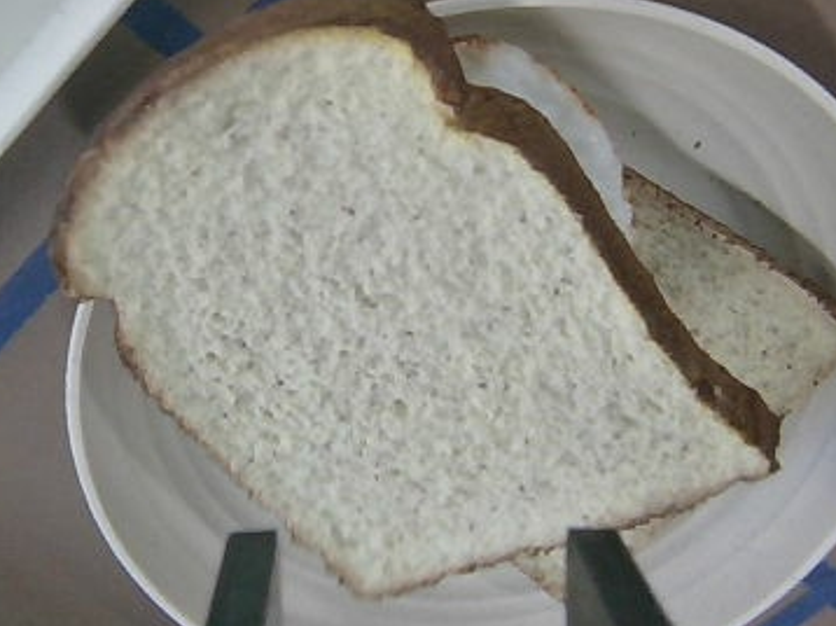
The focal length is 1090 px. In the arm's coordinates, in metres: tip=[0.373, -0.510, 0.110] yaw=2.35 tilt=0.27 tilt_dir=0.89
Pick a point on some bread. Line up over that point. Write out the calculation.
Bread: at (370, 276)
Spot straight below the gripper: (390, 380)
Error right in the picture ≈ -0.004 m
Error up in the picture ≈ 0.023 m
Picture right, in the arm's axes = (cos(yaw), sin(yaw)) = (cos(2.35), sin(2.35)) = (-0.703, 0.711)
Picture up, in the arm's axes = (-sin(yaw), cos(yaw)) = (-0.711, -0.703)
Move = error right × picture right + error up × picture up = -0.004 × (-0.703, 0.711) + 0.023 × (-0.711, -0.703) = (-0.014, -0.019) m
New position = tip + move = (0.373, -0.510) + (-0.014, -0.019) = (0.359, -0.529) m
Distance to move = √((-0.014)² + (-0.019)²) = 0.024 m
Lined up before the move (within 0.02 m)? 0.024 ≥ 0.02, so no
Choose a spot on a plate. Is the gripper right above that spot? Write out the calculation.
Plate: at (701, 108)
Spot straight below the gripper: (390, 380)
Error right in the picture ≈ 0.072 m
Error up in the picture ≈ 0.041 m
Picture right, in the arm's axes = (cos(yaw), sin(yaw)) = (cos(2.35), sin(2.35)) = (-0.703, 0.711)
Picture up, in the arm's axes = (-sin(yaw), cos(yaw)) = (-0.711, -0.703)
Move = error right × picture right + error up × picture up = 0.072 × (-0.703, 0.711) + 0.041 × (-0.711, -0.703) = (-0.080, 0.022) m
New position = tip + move = (0.373, -0.510) + (-0.080, 0.022) = (0.293, -0.488) m
Distance to move = √((-0.080)² + 0.022²) = 0.083 m
Lined up (within 0.02 m)? 0.083 ≥ 0.02, so no
